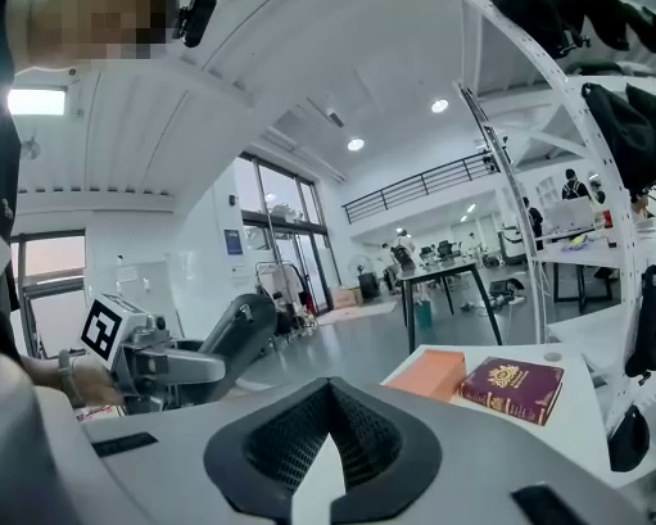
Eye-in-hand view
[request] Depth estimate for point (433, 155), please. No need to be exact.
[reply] 476 centimetres
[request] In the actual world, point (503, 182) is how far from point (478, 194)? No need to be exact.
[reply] 85 centimetres
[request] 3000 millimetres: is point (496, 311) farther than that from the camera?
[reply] No
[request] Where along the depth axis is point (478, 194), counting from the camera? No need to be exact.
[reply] 421 centimetres
